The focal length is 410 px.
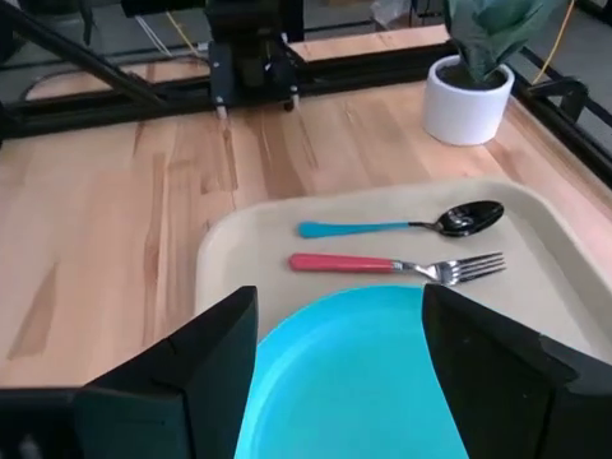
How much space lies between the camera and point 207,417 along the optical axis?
0.219 ft

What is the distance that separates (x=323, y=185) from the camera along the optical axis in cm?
47.5

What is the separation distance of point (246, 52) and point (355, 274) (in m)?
0.35

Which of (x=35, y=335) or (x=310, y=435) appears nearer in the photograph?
(x=310, y=435)

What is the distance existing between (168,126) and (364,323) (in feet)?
1.29

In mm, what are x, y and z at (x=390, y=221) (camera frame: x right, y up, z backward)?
(88, 9, -427)

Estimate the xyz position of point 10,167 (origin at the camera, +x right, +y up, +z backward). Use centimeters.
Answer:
(-37.7, 7.9, -52.5)

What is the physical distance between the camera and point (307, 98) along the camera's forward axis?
1.975 ft

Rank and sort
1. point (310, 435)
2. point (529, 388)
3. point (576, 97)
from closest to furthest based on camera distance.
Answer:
point (529, 388)
point (310, 435)
point (576, 97)

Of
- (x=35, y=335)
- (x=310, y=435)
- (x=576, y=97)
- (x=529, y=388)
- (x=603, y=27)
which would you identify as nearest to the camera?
(x=529, y=388)

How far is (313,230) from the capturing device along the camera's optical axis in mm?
421

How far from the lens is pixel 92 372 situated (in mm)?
335

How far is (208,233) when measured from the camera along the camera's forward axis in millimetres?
416

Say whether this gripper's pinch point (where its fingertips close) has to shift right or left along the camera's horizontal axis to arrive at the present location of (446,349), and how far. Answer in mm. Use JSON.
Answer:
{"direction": "right", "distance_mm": 20}

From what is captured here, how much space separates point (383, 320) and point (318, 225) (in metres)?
0.12

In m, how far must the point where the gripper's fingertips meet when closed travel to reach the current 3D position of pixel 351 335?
0.24

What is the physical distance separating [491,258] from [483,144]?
186 millimetres

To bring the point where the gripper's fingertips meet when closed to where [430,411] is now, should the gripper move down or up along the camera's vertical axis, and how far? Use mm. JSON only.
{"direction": "down", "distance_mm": 113}

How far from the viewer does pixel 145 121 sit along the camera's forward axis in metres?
0.58

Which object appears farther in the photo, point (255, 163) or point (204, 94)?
point (204, 94)

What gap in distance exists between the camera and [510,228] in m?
0.41

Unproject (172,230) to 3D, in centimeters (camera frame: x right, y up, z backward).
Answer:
(-14.1, -0.1, -43.9)

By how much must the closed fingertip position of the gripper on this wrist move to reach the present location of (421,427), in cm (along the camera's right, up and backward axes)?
(7.1, -12.2, -18.2)

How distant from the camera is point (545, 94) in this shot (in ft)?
1.79

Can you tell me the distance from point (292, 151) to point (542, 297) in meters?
0.32

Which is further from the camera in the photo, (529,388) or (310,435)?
(310,435)

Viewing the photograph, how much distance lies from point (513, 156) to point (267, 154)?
29.8cm
